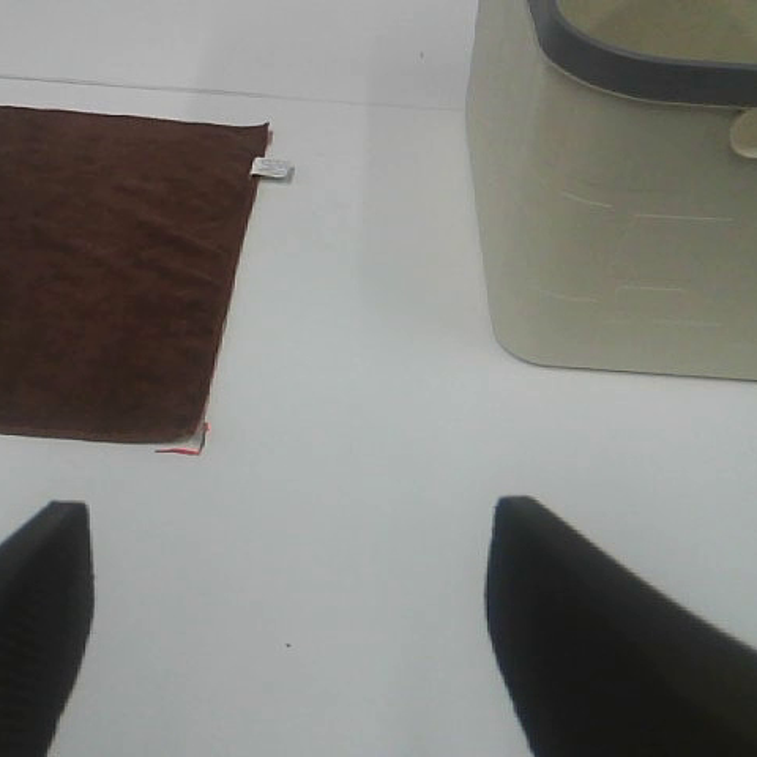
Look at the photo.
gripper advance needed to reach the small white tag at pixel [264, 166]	36.5 centimetres.
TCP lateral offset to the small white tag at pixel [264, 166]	0.6 centimetres left.
